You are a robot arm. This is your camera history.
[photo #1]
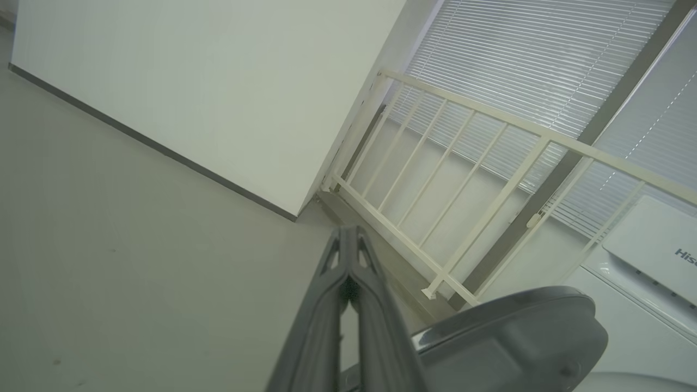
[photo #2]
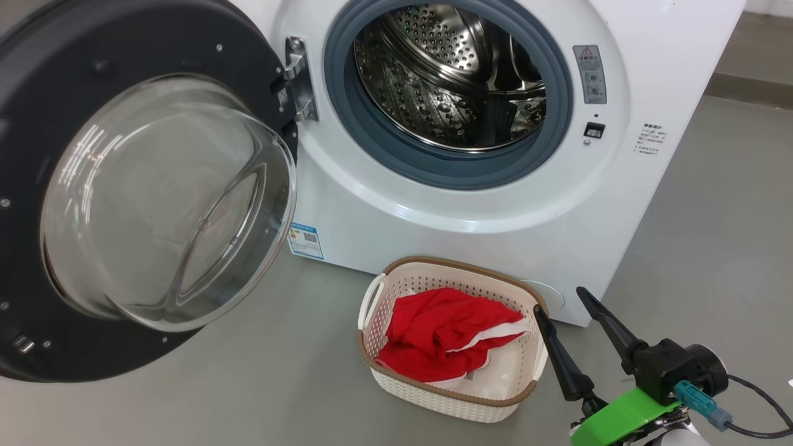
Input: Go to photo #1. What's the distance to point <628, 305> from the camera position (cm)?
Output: 35.6 centimetres
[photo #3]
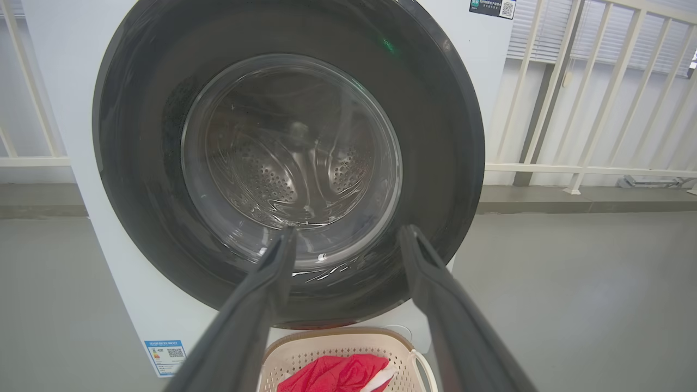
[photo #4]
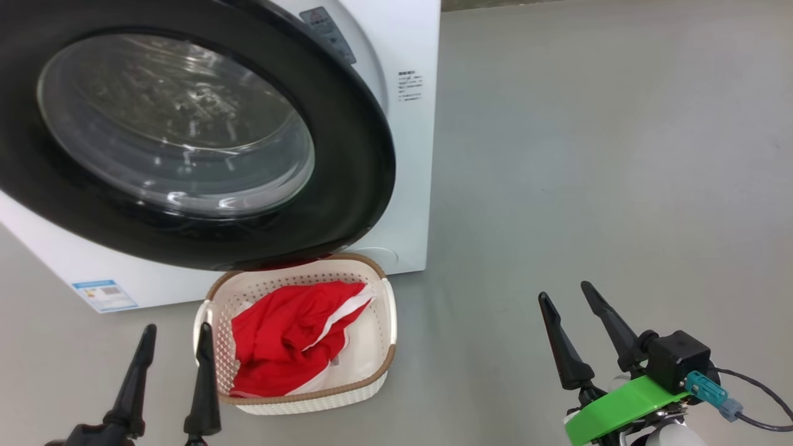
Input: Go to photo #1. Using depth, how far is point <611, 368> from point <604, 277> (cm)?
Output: 13.0 centimetres
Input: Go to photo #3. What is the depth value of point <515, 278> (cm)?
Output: 98.4 centimetres
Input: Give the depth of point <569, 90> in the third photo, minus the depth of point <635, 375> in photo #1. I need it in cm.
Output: 94.5 centimetres
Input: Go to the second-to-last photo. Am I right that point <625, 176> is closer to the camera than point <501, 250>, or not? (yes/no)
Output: no
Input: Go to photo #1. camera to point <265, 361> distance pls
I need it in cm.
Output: 72.4 centimetres
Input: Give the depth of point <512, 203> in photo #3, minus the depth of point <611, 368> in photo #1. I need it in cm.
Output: 107.1 centimetres
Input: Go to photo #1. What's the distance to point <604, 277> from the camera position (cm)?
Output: 37.8 centimetres
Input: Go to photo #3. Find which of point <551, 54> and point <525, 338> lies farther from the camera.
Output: point <551, 54>
